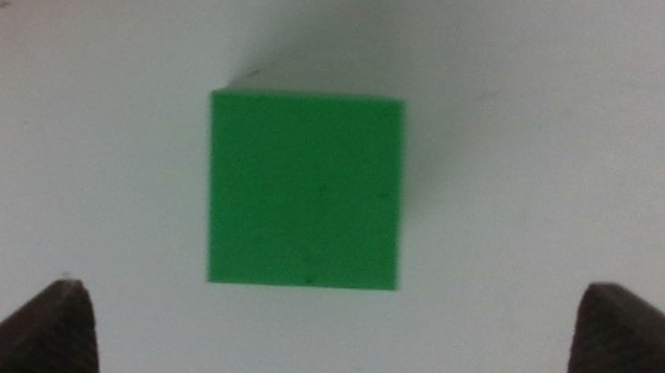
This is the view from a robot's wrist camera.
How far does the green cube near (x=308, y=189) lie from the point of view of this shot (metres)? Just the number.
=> 0.192
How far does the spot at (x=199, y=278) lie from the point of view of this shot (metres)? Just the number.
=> 0.249
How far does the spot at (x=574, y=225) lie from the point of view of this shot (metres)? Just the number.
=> 0.260
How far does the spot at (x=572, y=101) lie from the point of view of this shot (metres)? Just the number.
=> 0.256
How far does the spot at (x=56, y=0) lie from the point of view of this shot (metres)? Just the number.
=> 0.236
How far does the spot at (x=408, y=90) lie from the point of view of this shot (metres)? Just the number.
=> 0.250
